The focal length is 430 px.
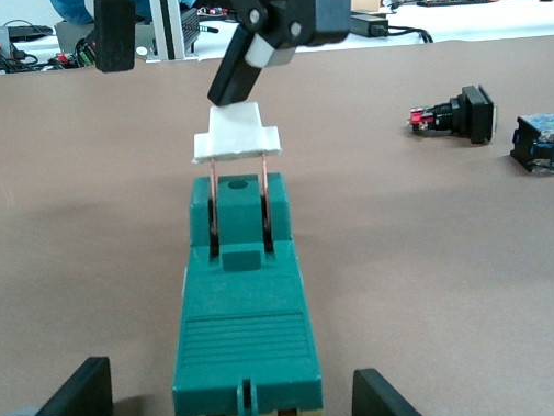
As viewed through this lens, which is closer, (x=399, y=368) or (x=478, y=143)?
(x=399, y=368)

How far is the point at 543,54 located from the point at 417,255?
54.8cm

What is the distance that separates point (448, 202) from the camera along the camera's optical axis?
0.858 ft

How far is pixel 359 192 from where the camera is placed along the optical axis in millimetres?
275

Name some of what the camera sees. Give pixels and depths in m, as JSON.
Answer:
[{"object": "load switch", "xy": [244, 306], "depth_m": 0.142}, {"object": "white lever", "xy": [236, 134], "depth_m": 0.200}]

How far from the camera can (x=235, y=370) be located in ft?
0.394

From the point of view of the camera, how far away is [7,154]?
0.354 meters

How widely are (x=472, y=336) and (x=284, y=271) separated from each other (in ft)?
0.261

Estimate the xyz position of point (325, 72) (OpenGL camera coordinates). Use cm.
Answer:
(6.2, 17.4, -55.7)

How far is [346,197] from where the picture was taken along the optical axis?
0.271 metres

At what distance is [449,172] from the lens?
296 mm

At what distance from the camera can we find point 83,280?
204 mm

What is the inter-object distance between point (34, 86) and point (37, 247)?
0.425 metres

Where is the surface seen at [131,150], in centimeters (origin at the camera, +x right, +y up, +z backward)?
(-12.1, 4.7, -34.9)

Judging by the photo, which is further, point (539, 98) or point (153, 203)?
point (539, 98)

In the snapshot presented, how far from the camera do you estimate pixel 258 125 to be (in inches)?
8.03

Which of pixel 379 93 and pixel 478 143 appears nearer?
pixel 478 143

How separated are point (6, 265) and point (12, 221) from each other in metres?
0.050
